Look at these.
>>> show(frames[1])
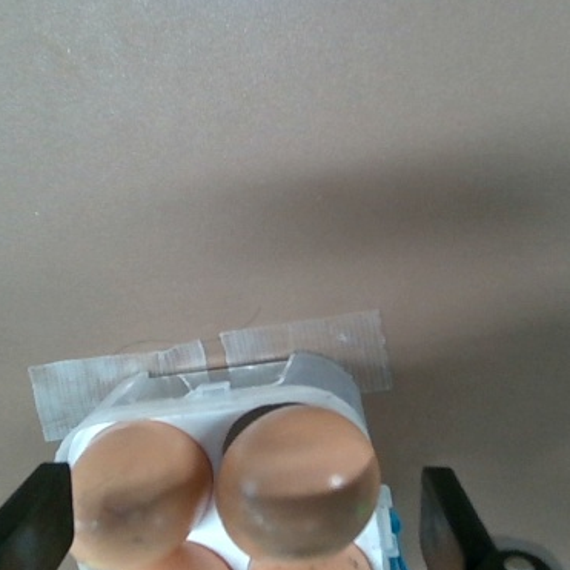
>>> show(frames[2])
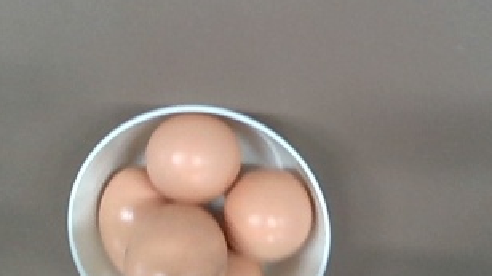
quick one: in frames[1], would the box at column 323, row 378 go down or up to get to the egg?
Down.
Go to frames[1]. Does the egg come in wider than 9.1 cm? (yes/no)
No.
